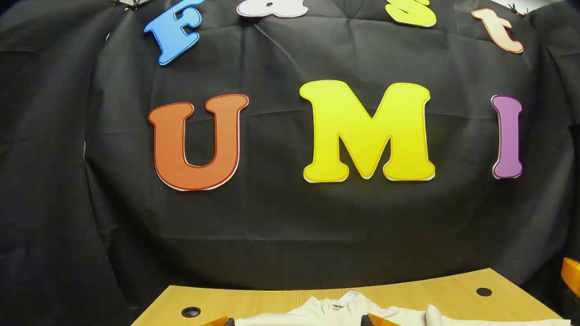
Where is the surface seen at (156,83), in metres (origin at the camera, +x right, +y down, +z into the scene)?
(-0.424, -0.317, 0.714)

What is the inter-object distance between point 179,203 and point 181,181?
7.2 centimetres

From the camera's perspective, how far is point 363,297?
0.54 m

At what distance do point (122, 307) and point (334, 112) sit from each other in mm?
1018

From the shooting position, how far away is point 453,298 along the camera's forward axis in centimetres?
50.0

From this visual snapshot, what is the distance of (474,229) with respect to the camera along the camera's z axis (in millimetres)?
592

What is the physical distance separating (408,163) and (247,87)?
1.598ft

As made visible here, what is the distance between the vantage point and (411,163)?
0.61m

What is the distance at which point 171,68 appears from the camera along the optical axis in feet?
2.35

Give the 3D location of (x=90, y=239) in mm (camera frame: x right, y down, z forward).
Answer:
(-675, 238, 620)

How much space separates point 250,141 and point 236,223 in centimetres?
24.8

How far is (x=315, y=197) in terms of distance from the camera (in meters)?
0.63

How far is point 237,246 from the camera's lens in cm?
64.8

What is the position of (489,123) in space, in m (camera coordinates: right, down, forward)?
(0.588, -0.176, 0.589)

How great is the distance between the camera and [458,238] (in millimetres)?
597

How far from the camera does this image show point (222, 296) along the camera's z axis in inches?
23.82

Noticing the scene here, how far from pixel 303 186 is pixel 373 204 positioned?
187 mm

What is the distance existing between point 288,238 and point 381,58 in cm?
62.9
